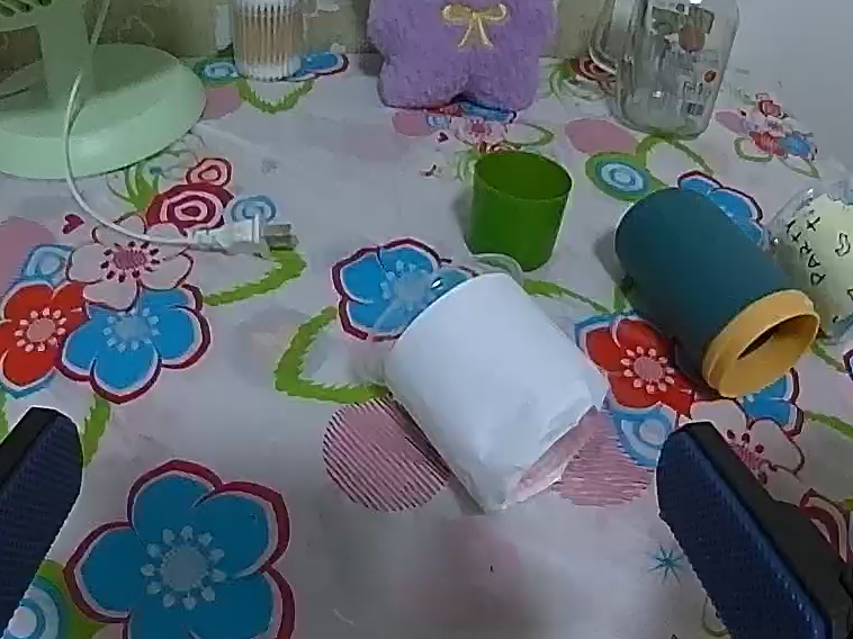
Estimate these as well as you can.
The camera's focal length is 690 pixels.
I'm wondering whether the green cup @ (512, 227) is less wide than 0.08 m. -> Yes
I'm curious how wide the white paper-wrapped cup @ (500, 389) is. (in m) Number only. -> 0.063
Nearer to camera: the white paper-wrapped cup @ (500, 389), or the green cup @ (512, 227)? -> white paper-wrapped cup
